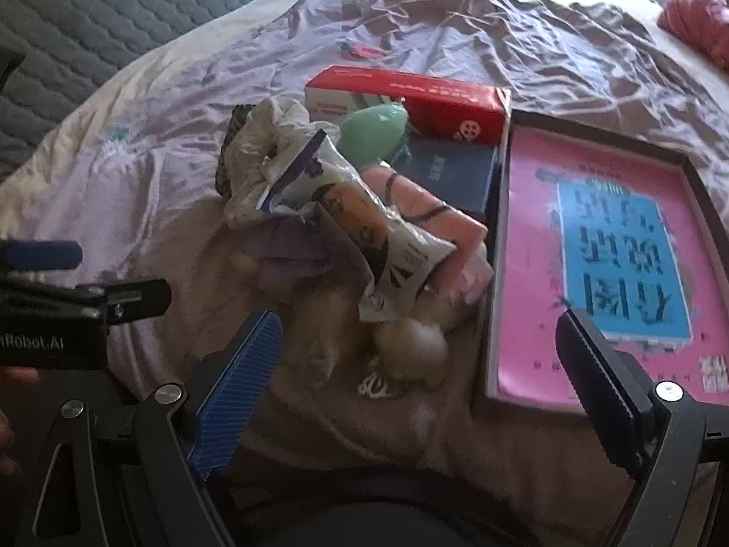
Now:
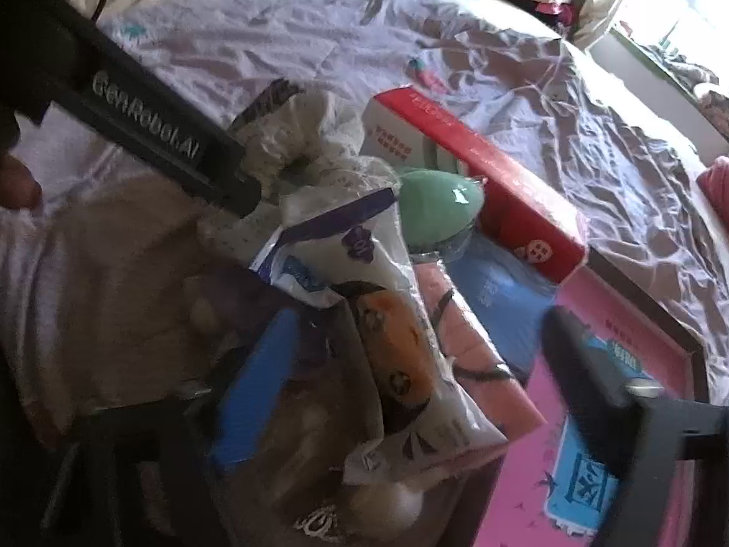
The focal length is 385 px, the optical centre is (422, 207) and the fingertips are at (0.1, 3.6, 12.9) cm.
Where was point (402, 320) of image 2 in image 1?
[352, 197]
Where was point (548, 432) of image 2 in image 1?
[549, 264]
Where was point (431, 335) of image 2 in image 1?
[375, 198]
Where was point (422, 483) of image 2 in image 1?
[431, 316]
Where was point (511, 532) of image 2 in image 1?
[541, 350]
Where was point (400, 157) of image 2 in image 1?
[341, 115]
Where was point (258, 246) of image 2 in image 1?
[258, 201]
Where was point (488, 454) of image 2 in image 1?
[461, 269]
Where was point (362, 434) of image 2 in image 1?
[365, 286]
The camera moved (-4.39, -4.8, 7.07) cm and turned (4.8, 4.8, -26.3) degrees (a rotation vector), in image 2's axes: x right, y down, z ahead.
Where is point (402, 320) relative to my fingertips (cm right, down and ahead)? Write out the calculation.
Same point in image 1: (352, 197)
Lens distortion: small
Without the rotation = (352, 197) rotated by (-4.8, -4.8, 26.3) degrees = (324, 190)
Shift in y = 190 - 320 = -130 px
Pixels from centre = 190 - 207 = -17 px
Depth = (focal length * move down - pixels from centre * move ahead) / shift = (385 * (-4.8) - (-17) * 7.07) / (-130) = (-1848 - (-120.19)) / (-130) = -1727.81 / (-130) = 13.3 cm
Right of the camera ≈ -0.7 cm
Down from the camera ≈ 4.1 cm
Offset = (right, down, depth) - fingertips = (-0.7, 4.1, 13.3) - (0.1, 3.6, 12.9) = (-0.8, 0.5, 0.4) cm
Would closing now pinch that exact spot? yes
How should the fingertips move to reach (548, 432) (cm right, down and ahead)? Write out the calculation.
Same point in image 1: (549, 264)
Lens distortion: too large to triangulate
Depth by eye ≈ 21.1 cm
Right of the camera ≈ 8.3 cm
Down from the camera ≈ 14.8 cm
Offset = (right, down, depth) - fingertips = (8.3, 14.8, 21.1) - (0.1, 3.6, 12.9) = (8.2, 11.2, 8.2) cm
Would closing now pinch that exact spot? no
